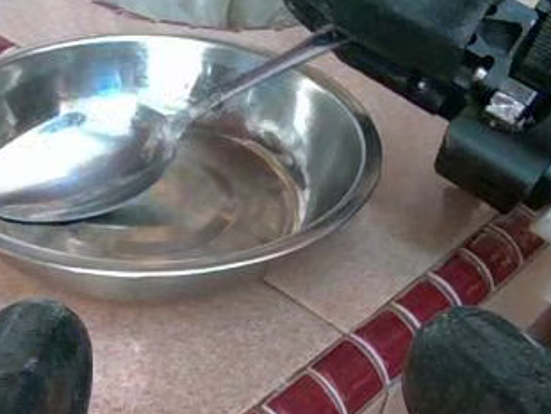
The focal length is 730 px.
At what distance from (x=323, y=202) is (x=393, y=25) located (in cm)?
6.0

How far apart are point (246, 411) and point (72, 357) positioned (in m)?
0.09

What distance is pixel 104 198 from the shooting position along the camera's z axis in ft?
0.80

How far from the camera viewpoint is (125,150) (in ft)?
0.86

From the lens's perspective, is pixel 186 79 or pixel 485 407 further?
pixel 186 79

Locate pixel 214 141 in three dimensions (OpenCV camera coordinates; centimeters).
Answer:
(-2.4, -2.5, 27.9)

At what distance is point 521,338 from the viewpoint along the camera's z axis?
95 mm

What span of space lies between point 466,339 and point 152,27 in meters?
0.30

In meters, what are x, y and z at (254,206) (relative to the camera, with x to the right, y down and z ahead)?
(-0.008, 0.000, 0.254)

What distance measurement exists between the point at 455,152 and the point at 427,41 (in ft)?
0.10

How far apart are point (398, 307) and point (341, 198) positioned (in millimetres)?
38

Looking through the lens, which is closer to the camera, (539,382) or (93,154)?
(539,382)

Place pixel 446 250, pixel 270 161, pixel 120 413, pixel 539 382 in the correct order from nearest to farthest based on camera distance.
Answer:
pixel 539 382
pixel 120 413
pixel 446 250
pixel 270 161

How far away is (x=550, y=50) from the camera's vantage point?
200 mm

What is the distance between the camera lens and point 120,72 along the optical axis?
10.90 inches

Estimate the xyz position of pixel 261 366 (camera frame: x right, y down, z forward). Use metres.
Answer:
(-0.004, 0.043, 0.192)

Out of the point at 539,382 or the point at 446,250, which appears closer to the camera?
the point at 539,382

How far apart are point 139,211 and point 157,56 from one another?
69 millimetres

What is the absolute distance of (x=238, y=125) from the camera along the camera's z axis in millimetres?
283

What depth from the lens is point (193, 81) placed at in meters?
0.28

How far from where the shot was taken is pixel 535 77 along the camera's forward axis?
20.2 centimetres

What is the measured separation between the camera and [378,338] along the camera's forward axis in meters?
0.21

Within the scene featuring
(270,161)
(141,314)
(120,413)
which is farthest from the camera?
(270,161)
